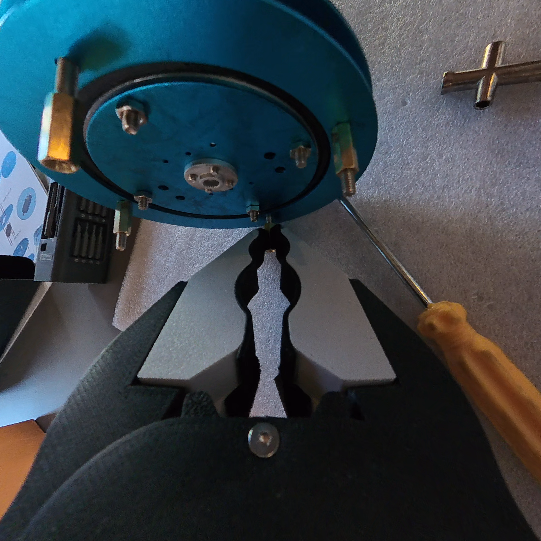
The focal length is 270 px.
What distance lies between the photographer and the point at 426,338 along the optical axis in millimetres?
113

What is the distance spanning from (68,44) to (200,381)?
0.260 feet

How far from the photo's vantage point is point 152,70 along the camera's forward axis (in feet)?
0.190

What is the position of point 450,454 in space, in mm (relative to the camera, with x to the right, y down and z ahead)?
(35, 35, 54)

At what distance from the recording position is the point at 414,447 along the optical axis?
54mm

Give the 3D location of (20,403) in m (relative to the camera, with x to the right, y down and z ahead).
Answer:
(-0.252, 0.132, 0.281)

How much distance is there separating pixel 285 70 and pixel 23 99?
0.066 meters

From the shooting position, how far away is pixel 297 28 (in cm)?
5.1

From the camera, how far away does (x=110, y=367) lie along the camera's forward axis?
7.0 centimetres

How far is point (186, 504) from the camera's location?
45 mm

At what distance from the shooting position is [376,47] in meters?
0.132

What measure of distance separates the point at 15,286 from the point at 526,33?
1.351ft

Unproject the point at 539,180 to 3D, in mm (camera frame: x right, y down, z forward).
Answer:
(103, -35, 98)

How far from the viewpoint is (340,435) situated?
5.3 cm

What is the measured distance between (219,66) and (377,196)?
0.094 metres

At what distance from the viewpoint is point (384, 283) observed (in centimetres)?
12.2

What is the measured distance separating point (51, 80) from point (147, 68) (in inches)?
0.92

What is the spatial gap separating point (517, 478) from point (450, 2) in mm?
201
